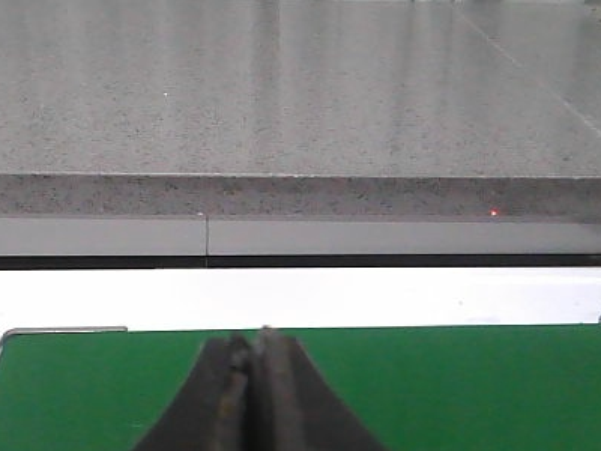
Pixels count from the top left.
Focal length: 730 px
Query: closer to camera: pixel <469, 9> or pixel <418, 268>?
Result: pixel <418, 268>
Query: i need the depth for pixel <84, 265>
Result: 65.1 cm
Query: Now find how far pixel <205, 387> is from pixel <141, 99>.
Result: 68.3 cm
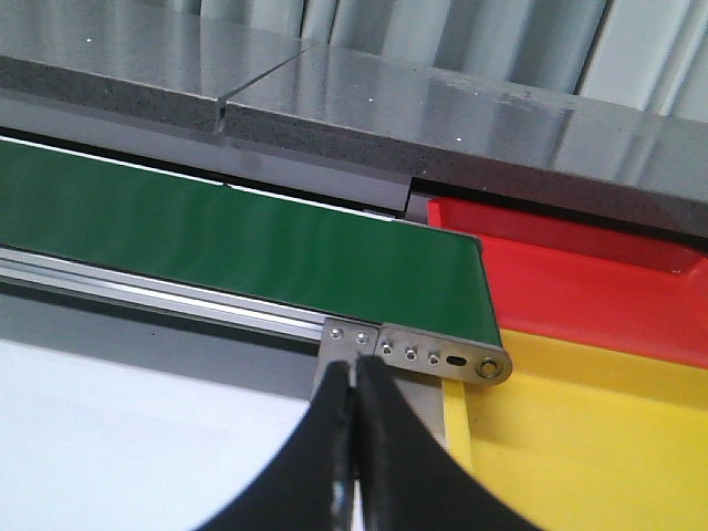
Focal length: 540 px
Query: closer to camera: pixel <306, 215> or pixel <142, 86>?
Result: pixel <306, 215>
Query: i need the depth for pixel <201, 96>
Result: 59.9 cm
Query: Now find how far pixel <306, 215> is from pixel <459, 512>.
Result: 38.4 cm
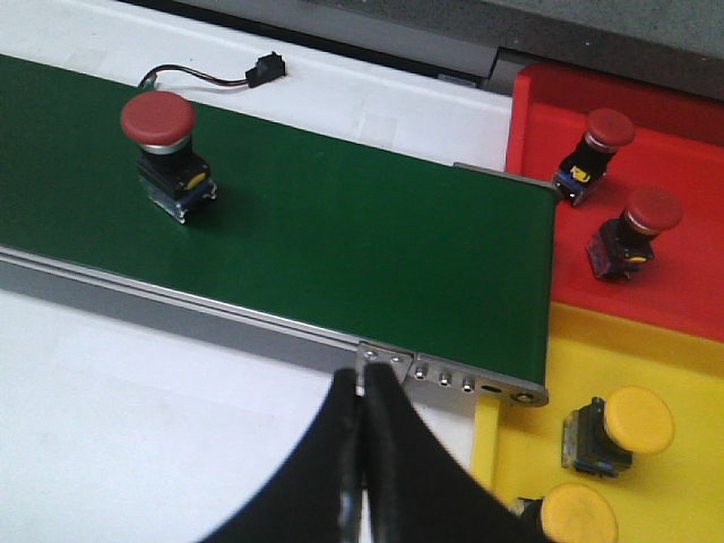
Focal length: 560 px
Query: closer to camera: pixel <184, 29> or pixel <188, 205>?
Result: pixel <188, 205>
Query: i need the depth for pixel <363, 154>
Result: 39.8 cm
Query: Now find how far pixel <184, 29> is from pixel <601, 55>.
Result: 39.0 cm
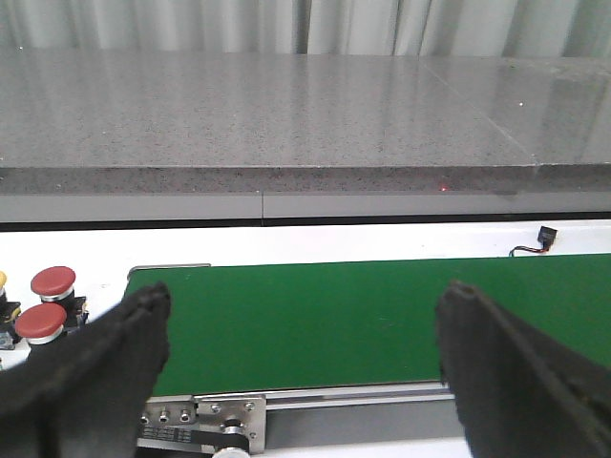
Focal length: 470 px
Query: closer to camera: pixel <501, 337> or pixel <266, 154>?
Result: pixel <501, 337>
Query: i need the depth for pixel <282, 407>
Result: 35.5 cm
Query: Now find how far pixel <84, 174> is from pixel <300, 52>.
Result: 72.4 cm
